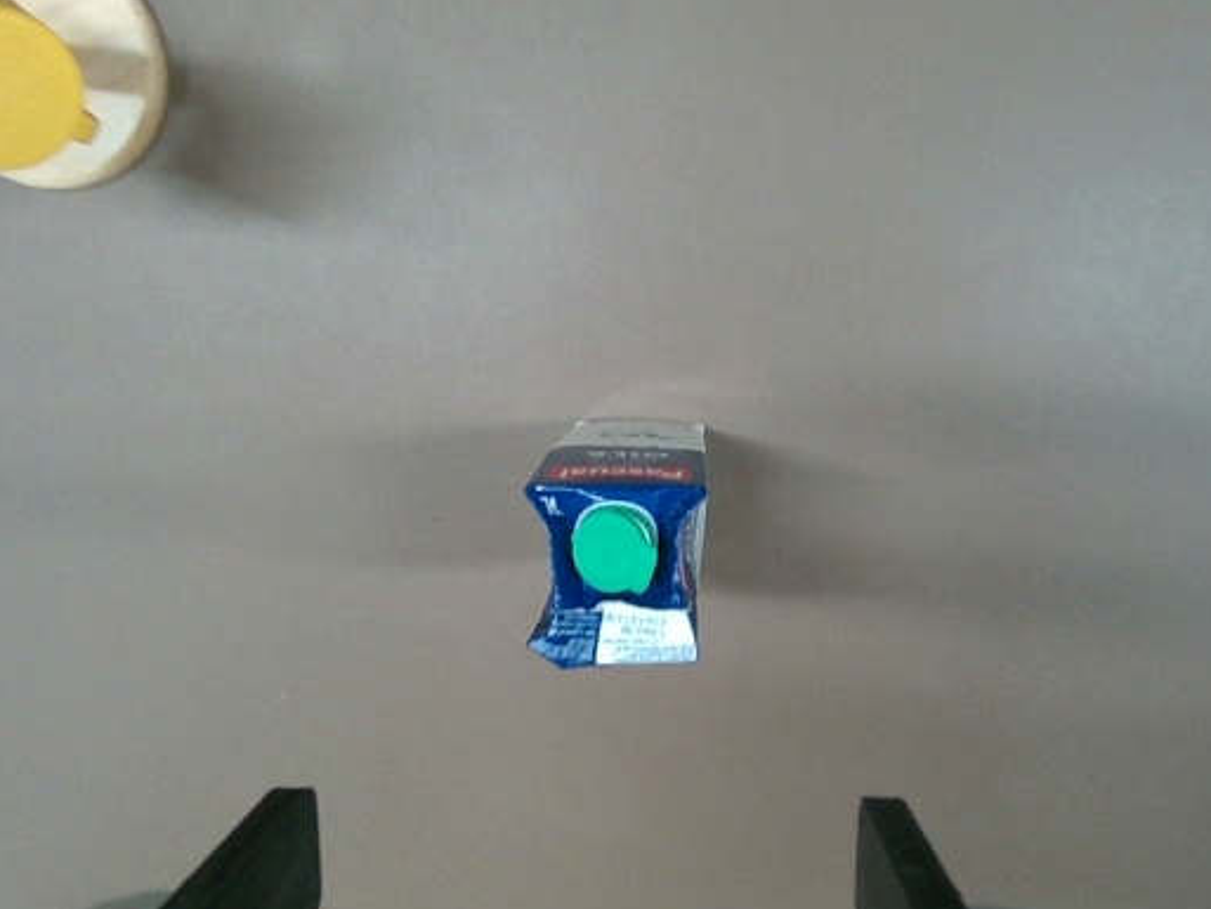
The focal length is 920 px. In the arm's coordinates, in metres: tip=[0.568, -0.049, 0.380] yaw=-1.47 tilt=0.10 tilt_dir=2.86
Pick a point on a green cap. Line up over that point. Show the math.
Green cap: at (617, 539)
Going straight down, the gripper lands at: (636, 581)
Offset right in the image: about -0.006 m
Offset up in the image: about 0.016 m
Image right, in the arm's axes = (cos(yaw), sin(yaw)) = (cos(-1.47), sin(-1.47)) = (0.101, -0.995)
Image up, in the arm's axes = (-sin(yaw), cos(yaw)) = (0.995, 0.101)
Move = offset right * image right + offset up * image up = -0.006 * (0.101, -0.995) + 0.016 * (0.995, 0.101) = (0.015, 0.008) m
New position = tip + move = (0.568, -0.049) + (0.015, 0.008) = (0.583, -0.041) m
Length of the move = sqrt(0.015^2 + 0.008^2) = 0.017 m
Lined up already (within 0.02 m)? 0.017 < 0.02, so yes
